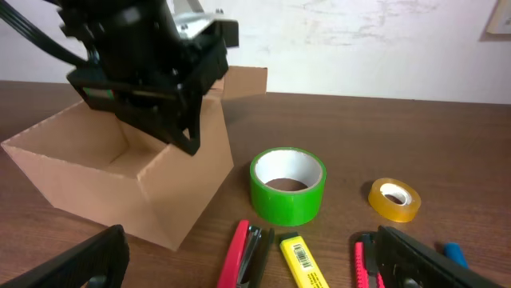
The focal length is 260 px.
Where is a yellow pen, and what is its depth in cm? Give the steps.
Position in the image: (307, 275)
Edge pixels: (291, 268), (312, 257)
Size in pixels = √((312 − 291)² + (268 − 257)²) = 24 px
Physical size ≈ 2.3 cm
Distance = focal length × physical size / size in pixels = 260 × 2.3 / 24 = 24.9 cm
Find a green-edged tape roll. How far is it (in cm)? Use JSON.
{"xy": [288, 208], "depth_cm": 28.0}
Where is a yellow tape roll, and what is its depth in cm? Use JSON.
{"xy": [387, 187], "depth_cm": 32.5}
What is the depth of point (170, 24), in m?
0.163
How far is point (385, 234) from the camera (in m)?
0.089
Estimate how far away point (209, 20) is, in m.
0.212
